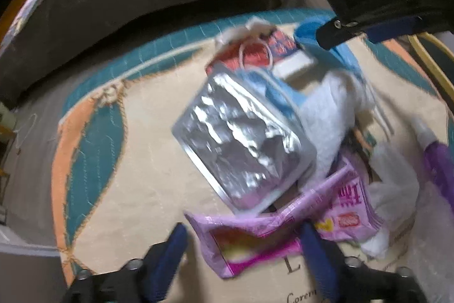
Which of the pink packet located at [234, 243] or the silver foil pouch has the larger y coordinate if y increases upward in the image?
The silver foil pouch.
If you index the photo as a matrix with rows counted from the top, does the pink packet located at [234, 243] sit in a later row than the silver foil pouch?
Yes.
